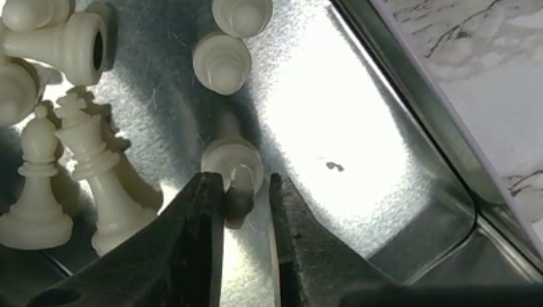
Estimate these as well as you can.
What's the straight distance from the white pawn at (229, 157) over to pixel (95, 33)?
~2.0in
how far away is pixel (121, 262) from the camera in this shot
~3.5in
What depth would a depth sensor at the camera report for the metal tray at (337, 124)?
~6.9in
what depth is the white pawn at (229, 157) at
~6.6in
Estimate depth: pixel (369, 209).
~7.3in
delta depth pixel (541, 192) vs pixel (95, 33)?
~2.2in
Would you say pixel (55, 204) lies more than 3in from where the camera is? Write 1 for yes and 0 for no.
1
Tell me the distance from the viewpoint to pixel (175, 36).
~6.2in
